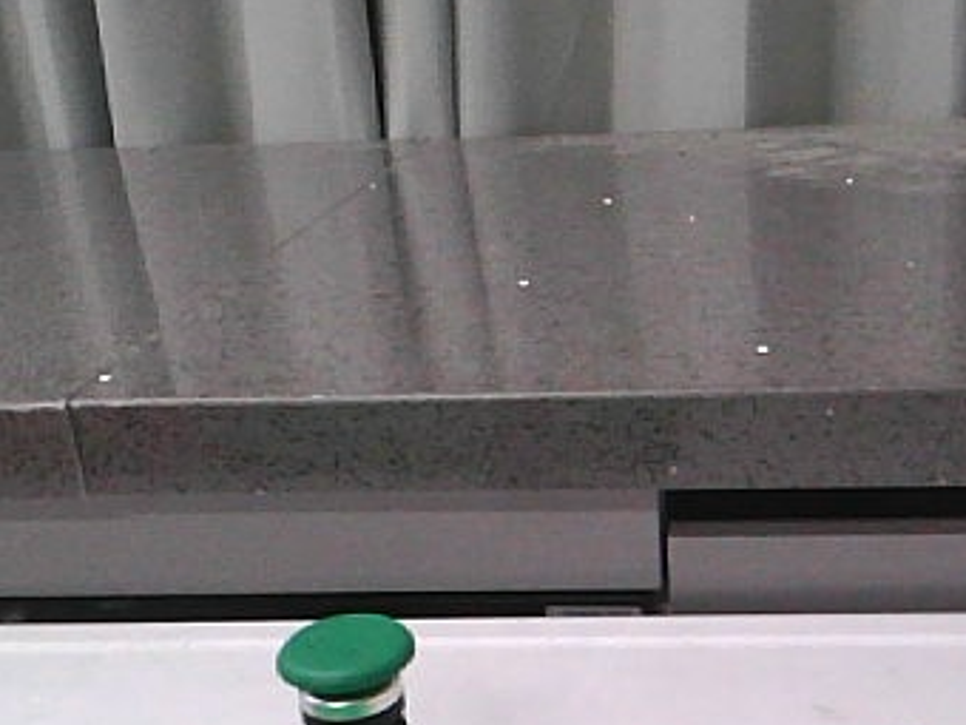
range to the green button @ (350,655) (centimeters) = 39.4
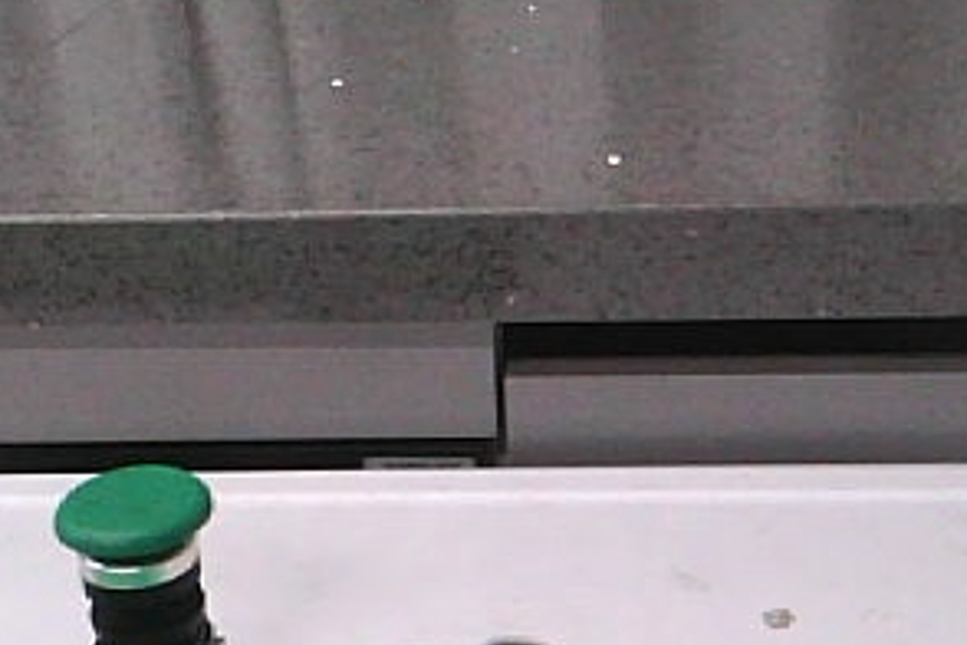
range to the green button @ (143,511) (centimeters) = 39.5
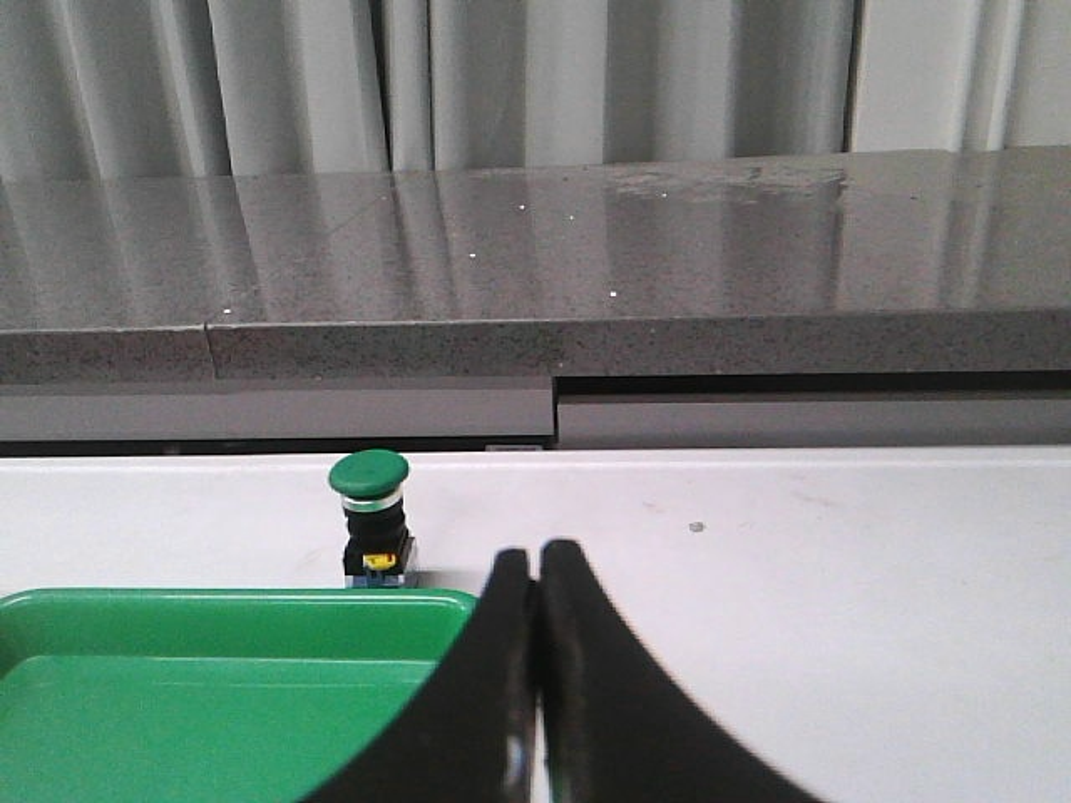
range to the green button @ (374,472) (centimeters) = 39.6
